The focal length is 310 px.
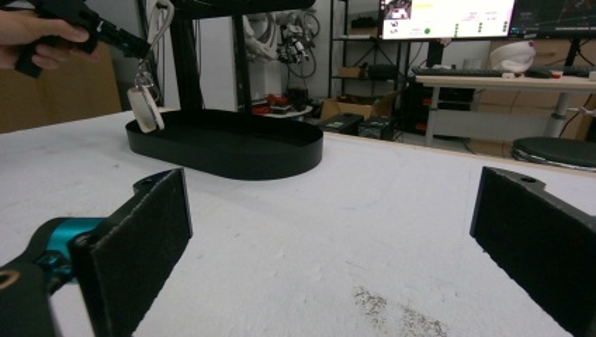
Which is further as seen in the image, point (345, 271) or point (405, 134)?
point (405, 134)

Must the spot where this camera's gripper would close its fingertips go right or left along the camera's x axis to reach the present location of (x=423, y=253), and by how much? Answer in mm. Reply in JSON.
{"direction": "right", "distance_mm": 78}

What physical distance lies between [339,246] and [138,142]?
1.004 ft

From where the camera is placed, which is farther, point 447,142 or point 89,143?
point 447,142

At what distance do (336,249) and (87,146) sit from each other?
405mm

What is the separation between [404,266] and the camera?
0.649 feet

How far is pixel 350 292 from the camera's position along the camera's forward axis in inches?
6.99

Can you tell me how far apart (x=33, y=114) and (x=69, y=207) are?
1.200 m

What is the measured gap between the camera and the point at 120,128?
53.0 cm

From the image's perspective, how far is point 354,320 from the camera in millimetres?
159

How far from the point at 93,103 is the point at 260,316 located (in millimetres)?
1477

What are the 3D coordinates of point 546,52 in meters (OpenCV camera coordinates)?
(1.732, -0.806, 2.113)

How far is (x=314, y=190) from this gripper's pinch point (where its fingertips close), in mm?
191

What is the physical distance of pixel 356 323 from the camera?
0.157 metres

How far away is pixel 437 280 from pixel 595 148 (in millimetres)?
1239

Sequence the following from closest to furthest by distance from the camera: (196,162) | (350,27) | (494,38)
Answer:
(196,162)
(494,38)
(350,27)

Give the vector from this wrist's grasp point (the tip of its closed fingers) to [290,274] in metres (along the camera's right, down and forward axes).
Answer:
(-0.013, 0.060, 0.080)

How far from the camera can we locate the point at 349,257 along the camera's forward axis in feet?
0.679

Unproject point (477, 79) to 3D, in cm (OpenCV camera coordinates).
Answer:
(70.9, -35.1, 119.8)

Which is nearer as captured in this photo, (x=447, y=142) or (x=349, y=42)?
(x=447, y=142)

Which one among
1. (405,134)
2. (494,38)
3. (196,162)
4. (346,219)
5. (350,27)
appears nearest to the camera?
(346,219)

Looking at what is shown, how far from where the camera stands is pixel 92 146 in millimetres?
436

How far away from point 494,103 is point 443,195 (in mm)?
2491

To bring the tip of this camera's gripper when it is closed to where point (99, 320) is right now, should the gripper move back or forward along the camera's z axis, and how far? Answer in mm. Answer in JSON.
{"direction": "back", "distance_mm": 56}

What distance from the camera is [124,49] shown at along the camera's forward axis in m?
0.401

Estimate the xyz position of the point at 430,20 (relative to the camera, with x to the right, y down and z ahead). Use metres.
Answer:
(0.658, -0.730, 1.497)

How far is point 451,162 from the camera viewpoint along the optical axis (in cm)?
37.1
